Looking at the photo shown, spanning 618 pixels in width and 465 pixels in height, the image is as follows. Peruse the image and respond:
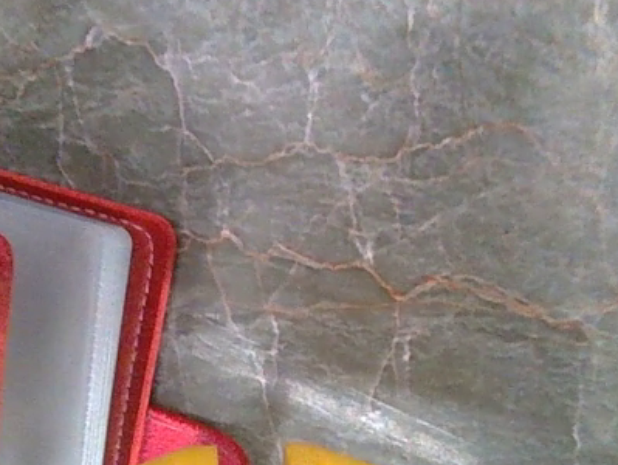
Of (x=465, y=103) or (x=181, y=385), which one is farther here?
(x=181, y=385)

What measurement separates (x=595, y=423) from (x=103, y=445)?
87 millimetres

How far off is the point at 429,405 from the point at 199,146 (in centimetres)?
6.3

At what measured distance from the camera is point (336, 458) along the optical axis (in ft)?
0.276

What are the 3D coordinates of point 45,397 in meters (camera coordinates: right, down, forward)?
(-0.045, 0.028, 0.099)

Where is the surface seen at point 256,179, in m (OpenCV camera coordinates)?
(-0.010, -0.010, 0.109)

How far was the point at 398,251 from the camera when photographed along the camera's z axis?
4.19 inches

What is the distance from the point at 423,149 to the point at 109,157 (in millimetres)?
58

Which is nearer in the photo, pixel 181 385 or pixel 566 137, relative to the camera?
pixel 566 137

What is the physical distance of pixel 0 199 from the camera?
0.103 metres

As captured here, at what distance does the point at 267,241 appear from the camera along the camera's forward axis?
4.36 inches

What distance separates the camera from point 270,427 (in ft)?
0.390

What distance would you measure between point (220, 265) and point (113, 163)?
0.094ft

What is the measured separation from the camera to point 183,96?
0.354ft

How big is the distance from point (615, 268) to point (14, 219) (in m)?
0.099

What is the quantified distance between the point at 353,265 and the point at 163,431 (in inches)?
2.09

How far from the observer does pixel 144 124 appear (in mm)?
110

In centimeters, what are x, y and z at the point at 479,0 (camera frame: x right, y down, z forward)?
(2.6, -3.5, 9.6)

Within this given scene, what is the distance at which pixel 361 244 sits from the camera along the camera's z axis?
107 mm

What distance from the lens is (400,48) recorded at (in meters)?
0.099
